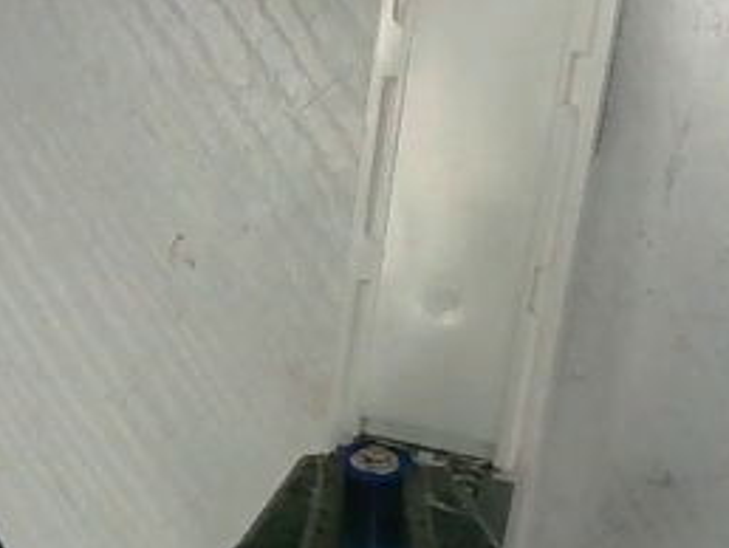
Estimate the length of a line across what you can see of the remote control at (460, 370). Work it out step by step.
Physical span ≈ 3.0 cm
Edges: (344, 352), (550, 385)
Apparent span = √((550 - 344)² + (385 - 352)²) = 209 px
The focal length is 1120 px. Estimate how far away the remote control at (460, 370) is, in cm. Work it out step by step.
Distance = focal length × physical span / apparent span = 1120 × 3.0 / 209 = 16.1 cm
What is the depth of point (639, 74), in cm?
15.3
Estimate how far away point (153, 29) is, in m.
0.167
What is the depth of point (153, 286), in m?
0.177
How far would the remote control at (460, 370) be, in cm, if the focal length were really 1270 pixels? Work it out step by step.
Distance = focal length × physical span / apparent span = 1270 × 3.0 / 209 = 18.2 cm
